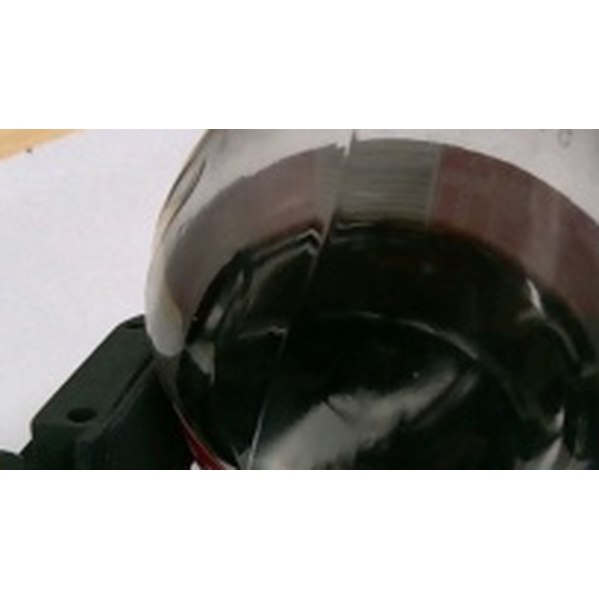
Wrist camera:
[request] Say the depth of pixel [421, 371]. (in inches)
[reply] 2.6 in
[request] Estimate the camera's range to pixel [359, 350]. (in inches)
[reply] 2.7 in
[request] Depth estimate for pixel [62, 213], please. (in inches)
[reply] 10.0 in
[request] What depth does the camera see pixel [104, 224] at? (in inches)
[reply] 9.8 in
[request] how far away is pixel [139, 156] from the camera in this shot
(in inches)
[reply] 10.7 in
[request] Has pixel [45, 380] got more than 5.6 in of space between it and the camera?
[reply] Yes
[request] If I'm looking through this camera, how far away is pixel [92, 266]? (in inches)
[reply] 9.4 in
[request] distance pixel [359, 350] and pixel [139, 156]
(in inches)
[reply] 8.9 in
